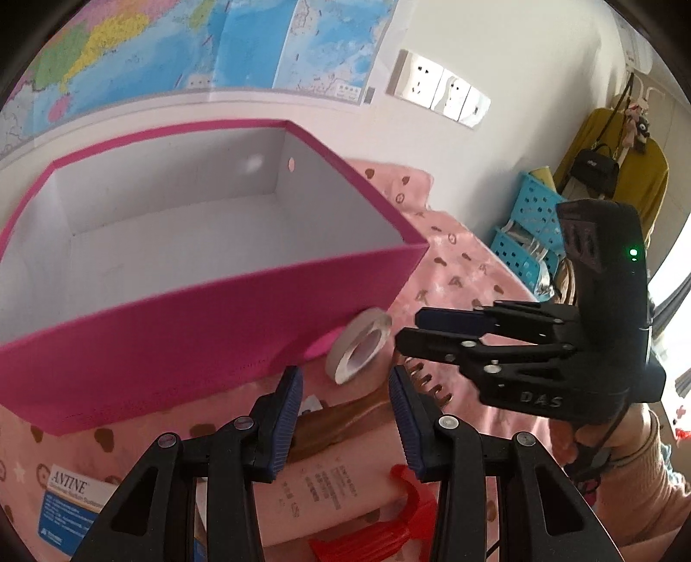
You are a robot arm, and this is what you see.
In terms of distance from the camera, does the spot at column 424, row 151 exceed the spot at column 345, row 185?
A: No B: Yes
B

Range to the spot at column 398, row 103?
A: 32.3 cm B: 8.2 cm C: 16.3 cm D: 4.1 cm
A

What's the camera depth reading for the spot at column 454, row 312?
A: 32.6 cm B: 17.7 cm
B

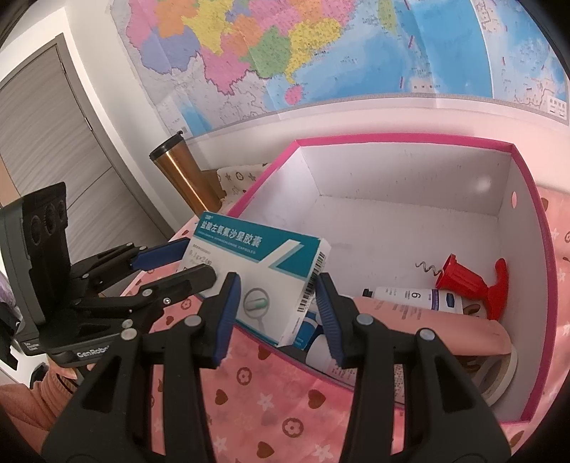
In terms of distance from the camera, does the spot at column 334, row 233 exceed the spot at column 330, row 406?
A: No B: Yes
B

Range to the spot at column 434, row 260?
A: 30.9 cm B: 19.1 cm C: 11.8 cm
B

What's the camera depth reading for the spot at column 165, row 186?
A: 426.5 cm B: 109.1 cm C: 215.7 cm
B

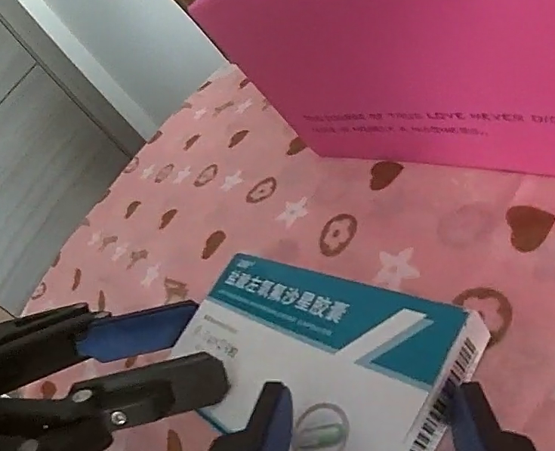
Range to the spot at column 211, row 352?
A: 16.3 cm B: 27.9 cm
A

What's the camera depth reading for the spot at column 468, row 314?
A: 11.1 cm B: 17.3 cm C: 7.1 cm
A

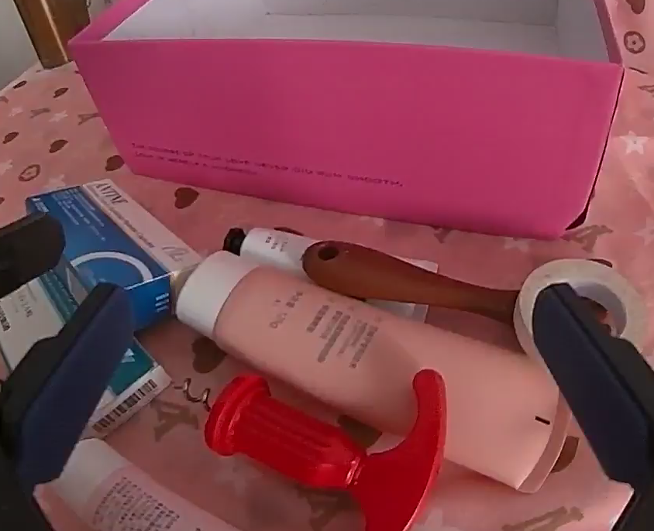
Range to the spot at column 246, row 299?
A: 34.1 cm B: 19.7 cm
B

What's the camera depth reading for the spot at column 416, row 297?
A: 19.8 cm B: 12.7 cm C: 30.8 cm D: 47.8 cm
A

